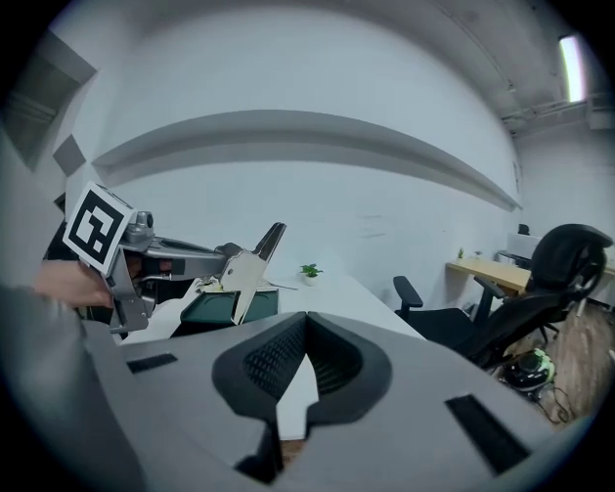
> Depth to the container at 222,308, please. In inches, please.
about 13.5 in
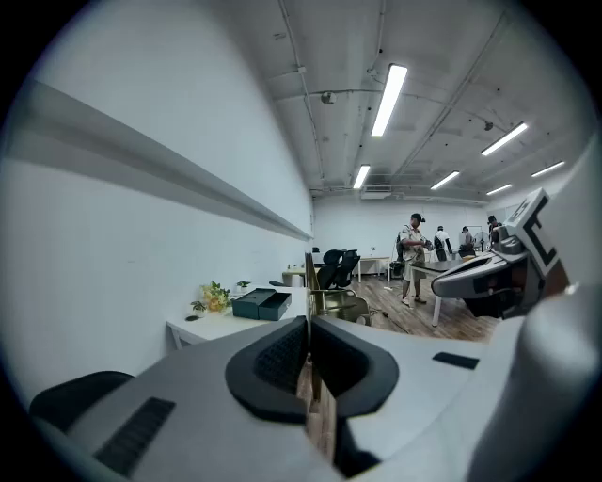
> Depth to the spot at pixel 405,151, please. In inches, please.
about 106.2 in
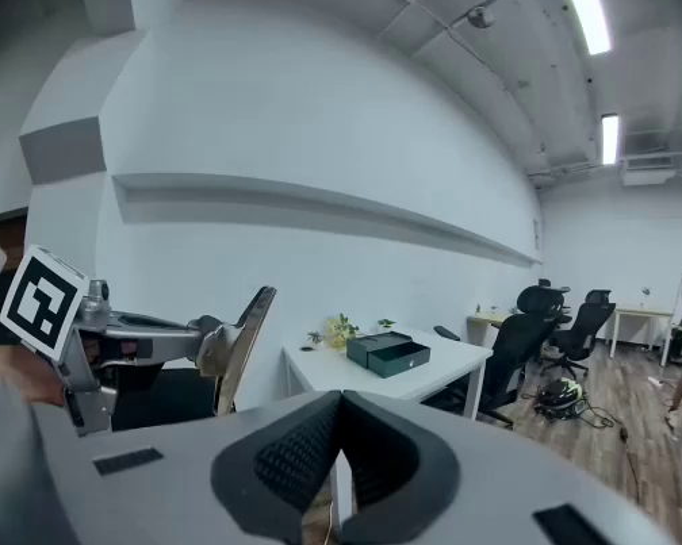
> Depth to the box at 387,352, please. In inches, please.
about 28.6 in
